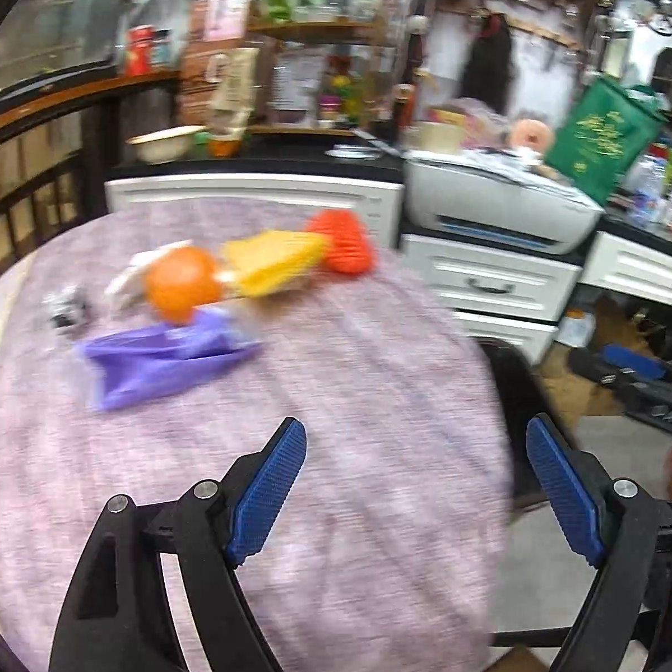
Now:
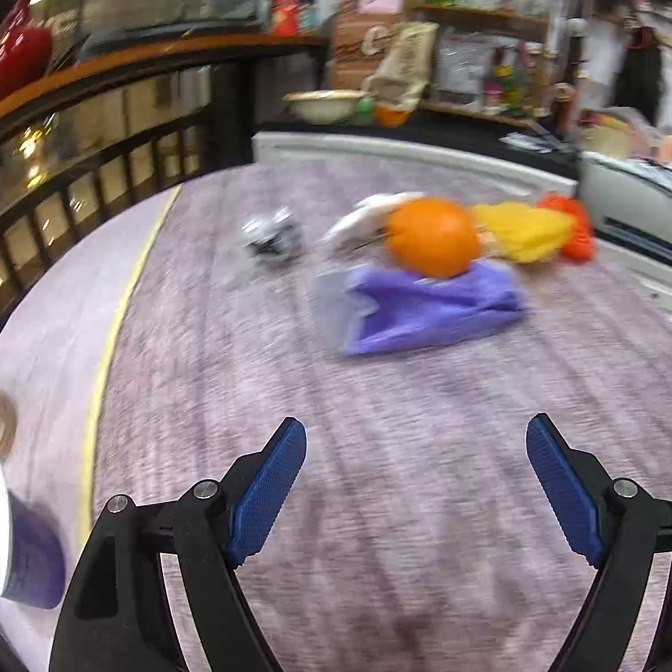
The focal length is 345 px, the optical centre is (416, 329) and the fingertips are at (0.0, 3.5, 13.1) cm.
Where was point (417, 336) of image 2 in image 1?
[139, 390]
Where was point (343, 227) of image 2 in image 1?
[115, 290]
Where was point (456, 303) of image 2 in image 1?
[163, 357]
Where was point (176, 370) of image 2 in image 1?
[11, 433]
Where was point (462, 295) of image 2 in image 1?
[166, 348]
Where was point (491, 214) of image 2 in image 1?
[240, 252]
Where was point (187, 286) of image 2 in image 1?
[22, 358]
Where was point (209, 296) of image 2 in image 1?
[35, 366]
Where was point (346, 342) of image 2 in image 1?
[90, 401]
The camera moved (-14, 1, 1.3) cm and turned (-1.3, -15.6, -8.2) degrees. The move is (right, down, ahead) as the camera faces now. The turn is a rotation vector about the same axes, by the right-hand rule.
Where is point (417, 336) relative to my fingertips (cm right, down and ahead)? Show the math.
Match in image 1: (139, 390)
Lens distortion: too large to triangulate
Depth by eye ≈ 21.1 cm
Right of the camera = (x - centre x) × depth / focal length = (417 - 416) × 21.1 / 345 = 0.1 cm
Down from the camera = (y - centre y) × depth / focal length = (336 - 329) × 21.1 / 345 = 0.4 cm
From the fingertips = (right, down, depth) - fingertips = (0.1, 0.4, 21.1) - (0.0, 3.5, 13.1) = (0.1, -3.1, 8.0) cm
Between the fingers? no
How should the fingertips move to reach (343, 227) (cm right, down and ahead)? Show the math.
Match in image 1: (115, 290)
Lens distortion: too large to triangulate
Depth by eye ≈ 28.6 cm
Right of the camera ≈ -6.3 cm
Down from the camera ≈ -8.8 cm
From the fingertips = (right, down, depth) - fingertips = (-6.3, -8.8, 28.6) - (0.0, 3.5, 13.1) = (-6.3, -12.3, 15.5) cm
Between the fingers? no
